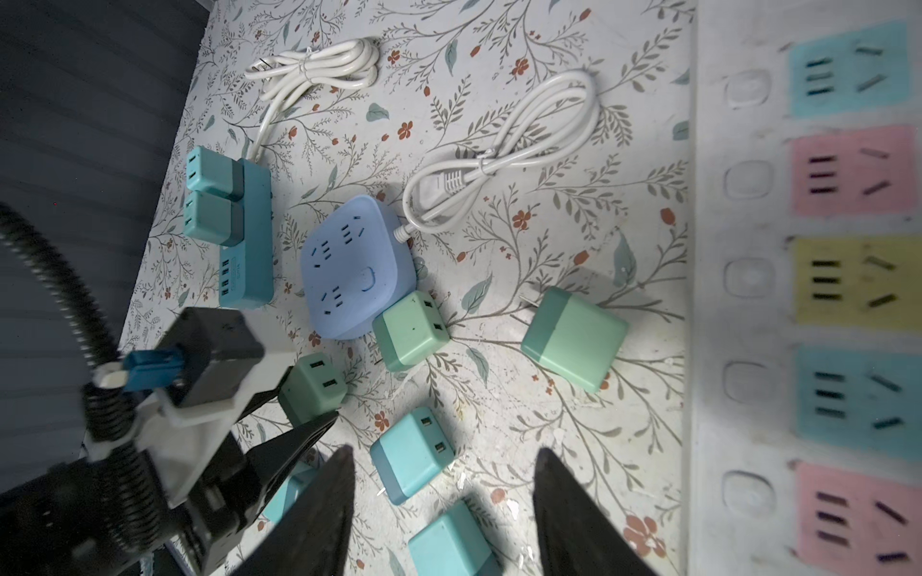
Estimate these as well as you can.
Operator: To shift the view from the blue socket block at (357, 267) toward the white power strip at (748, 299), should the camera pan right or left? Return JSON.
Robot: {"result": "right"}
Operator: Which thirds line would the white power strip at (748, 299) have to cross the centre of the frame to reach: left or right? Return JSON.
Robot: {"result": "left"}
